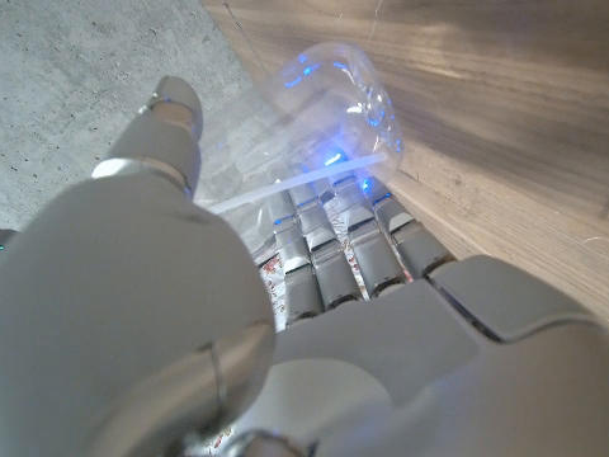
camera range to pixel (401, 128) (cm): 22.5
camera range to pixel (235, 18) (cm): 46.8
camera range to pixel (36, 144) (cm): 66.6
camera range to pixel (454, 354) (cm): 5.7
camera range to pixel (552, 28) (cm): 8.9
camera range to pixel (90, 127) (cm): 68.8
